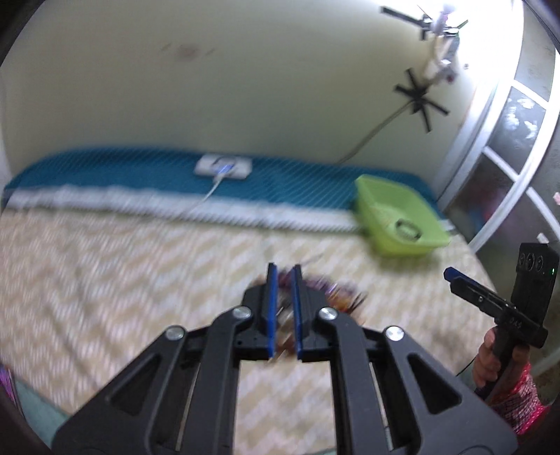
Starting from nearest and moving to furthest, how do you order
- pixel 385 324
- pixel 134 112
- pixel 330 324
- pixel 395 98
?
pixel 330 324 → pixel 385 324 → pixel 134 112 → pixel 395 98

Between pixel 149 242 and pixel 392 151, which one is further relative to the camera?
pixel 392 151

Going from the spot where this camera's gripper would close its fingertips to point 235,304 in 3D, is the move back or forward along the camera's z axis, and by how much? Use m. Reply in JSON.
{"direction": "forward", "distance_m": 0.084}

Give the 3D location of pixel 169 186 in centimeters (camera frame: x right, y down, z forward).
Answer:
(-18.8, -6.1, 32.0)

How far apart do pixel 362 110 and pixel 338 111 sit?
5.9cm

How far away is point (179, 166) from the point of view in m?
0.369

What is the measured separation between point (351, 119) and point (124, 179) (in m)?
0.467

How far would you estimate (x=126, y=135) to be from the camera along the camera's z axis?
323mm

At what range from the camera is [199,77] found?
0.984ft

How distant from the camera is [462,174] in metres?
0.523

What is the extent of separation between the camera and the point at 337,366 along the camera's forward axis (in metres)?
0.055

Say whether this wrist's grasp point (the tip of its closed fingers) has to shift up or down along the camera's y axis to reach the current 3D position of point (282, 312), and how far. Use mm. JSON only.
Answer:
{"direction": "down", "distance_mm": 49}

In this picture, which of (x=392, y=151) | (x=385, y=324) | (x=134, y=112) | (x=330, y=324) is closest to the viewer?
(x=330, y=324)

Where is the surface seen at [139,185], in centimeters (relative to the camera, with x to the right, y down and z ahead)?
(-24.1, -6.4, 30.4)

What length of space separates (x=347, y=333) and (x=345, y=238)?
0.892ft

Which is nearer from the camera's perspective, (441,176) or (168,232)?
(168,232)

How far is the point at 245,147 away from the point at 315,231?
0.739 ft

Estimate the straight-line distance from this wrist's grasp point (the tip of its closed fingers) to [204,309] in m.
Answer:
0.119

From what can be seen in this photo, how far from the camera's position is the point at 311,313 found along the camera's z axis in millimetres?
84

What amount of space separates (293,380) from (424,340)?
19.4 cm

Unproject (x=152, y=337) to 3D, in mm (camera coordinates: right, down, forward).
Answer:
(-127, 111, 161)

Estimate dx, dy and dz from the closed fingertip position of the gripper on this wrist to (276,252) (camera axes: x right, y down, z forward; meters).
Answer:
(-0.007, 0.002, 0.148)

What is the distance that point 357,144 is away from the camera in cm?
45.9

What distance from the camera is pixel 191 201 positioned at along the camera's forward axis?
1.013ft

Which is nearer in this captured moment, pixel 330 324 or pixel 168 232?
pixel 330 324

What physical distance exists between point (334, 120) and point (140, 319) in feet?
1.526

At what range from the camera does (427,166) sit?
21.99 inches
